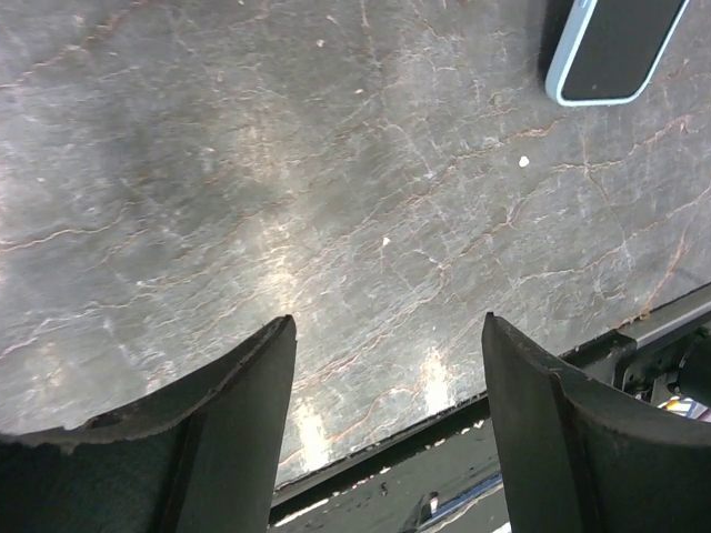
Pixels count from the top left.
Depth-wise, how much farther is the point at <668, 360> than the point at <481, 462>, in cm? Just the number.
6.4

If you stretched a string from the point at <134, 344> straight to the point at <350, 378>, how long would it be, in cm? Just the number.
11.0

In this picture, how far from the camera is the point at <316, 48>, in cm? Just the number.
20.2

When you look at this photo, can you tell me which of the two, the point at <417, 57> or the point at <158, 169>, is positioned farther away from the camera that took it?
point at <417, 57>

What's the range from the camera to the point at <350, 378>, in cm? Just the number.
26.5

